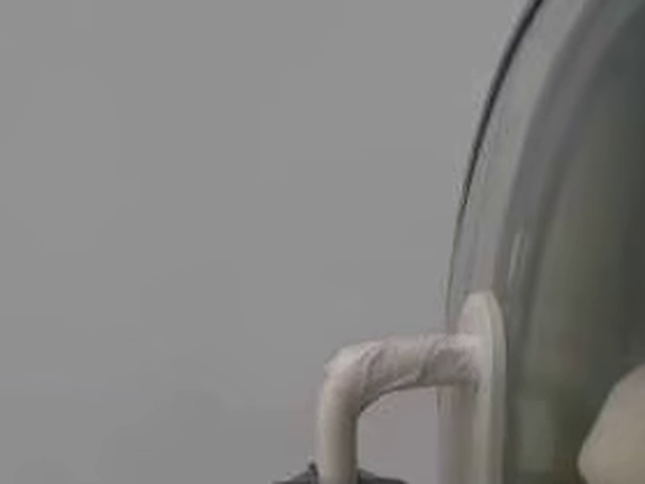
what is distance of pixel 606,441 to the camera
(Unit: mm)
About 264 millimetres
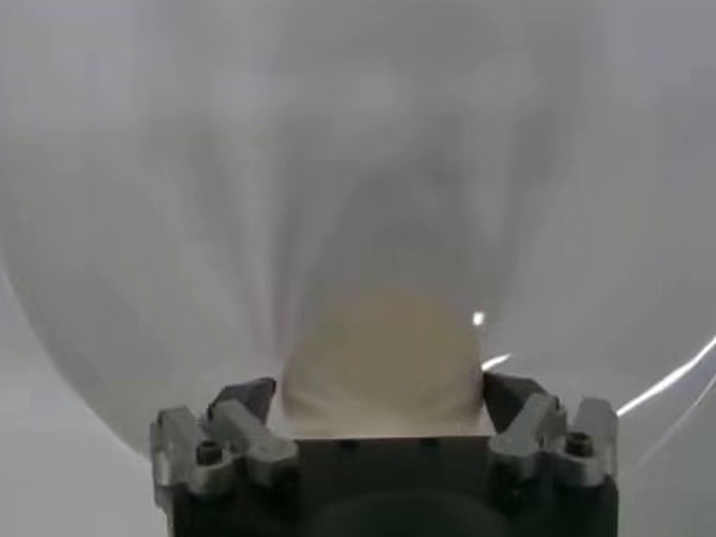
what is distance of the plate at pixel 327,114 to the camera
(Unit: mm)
About 232 millimetres
